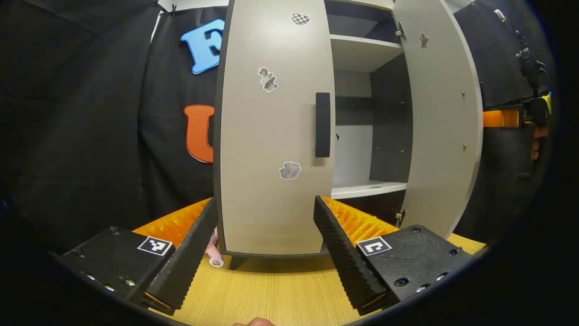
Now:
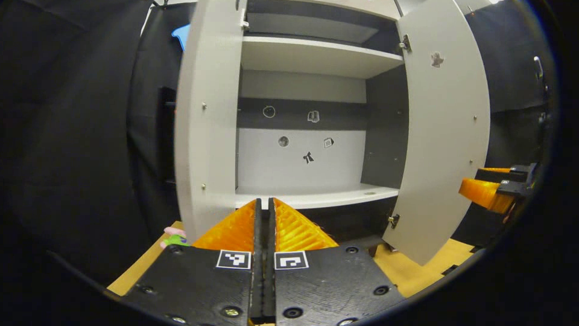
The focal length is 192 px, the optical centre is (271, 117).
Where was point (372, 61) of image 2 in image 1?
[371, 51]
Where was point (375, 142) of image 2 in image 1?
[381, 137]
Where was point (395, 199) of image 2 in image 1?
[403, 193]
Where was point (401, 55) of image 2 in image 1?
[399, 43]
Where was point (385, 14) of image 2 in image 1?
[379, 4]
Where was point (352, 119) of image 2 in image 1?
[358, 114]
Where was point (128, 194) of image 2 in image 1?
[137, 191]
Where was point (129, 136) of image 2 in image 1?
[141, 135]
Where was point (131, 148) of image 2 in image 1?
[142, 146]
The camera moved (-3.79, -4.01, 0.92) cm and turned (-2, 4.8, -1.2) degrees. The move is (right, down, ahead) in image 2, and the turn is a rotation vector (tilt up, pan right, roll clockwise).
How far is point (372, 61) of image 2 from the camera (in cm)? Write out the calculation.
In image 1: (371, 51)
Lens distortion: too large to triangulate
Depth by eye ~ 44.3 cm
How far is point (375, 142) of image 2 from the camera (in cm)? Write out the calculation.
In image 1: (381, 137)
Lens distortion: too large to triangulate
Depth by eye ~ 58.7 cm
